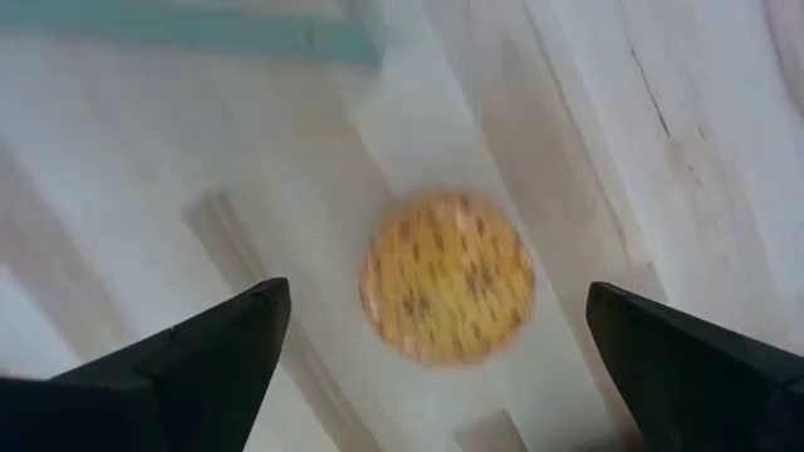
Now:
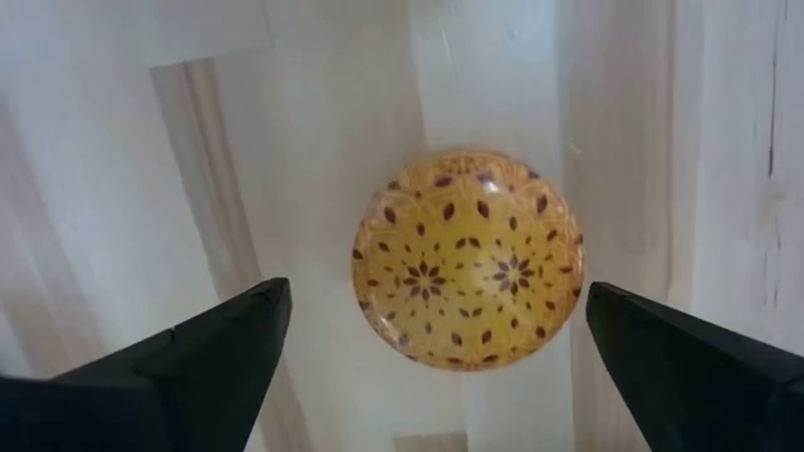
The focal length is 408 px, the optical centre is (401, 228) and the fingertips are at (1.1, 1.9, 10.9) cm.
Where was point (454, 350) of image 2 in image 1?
[458, 352]
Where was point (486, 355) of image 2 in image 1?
[484, 348]
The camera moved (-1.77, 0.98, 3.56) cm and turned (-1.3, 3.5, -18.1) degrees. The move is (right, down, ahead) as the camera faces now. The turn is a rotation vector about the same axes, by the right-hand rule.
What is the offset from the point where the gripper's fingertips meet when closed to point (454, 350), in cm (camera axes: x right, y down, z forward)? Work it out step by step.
Same point in image 1: (458, 352)
Lens distortion: small
Without the rotation = (458, 352) rotated by (1.3, -3.5, 18.1) degrees = (394, 349)
Parallax in x = 394 - 454 = -60 px
Pixels from centre = 394 - 401 = -7 px
Depth = (focal length * move right - pixels from centre * move ahead) / parallax = (408 * (-1.77) - (-7) * 3.56) / (-60) = (-722.16 - (-24.92)) / (-60) = -697.24 / (-60) = 11.6 cm
Right of the camera = (x - centre x) * depth / focal length = (454 - 401) * 11.6 / 408 = 1.5 cm
Down from the camera = (y - centre y) * depth / focal length = (350 - 228) * 11.6 / 408 = 3.5 cm
Offset = (right, down, depth) - fingertips = (1.5, 3.5, 11.6) - (1.1, 1.9, 10.9) = (0.4, 1.6, 0.7) cm
Between the fingers? maybe
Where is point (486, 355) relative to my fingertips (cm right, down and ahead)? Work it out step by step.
Same point in image 1: (484, 348)
Lens distortion: small
Without the rotation = (484, 348) rotated by (1.3, -3.5, 18.1) degrees = (419, 353)
Parallax in x = 419 - 486 = -67 px
Pixels from centre = 419 - 401 = 18 px
Depth = (focal length * move right - pixels from centre * move ahead) / parallax = (408 * (-1.77) - 18 * 3.56) / (-67) = (-722.16 - 64.08) / (-67) = -786.24 / (-67) = 11.7 cm
Right of the camera = (x - centre x) * depth / focal length = (486 - 401) * 11.7 / 408 = 2.4 cm
Down from the camera = (y - centre y) * depth / focal length = (355 - 228) * 11.7 / 408 = 3.6 cm
Offset = (right, down, depth) - fingertips = (2.4, 3.6, 11.7) - (1.1, 1.9, 10.9) = (1.3, 1.7, 0.8) cm
Between the fingers? no
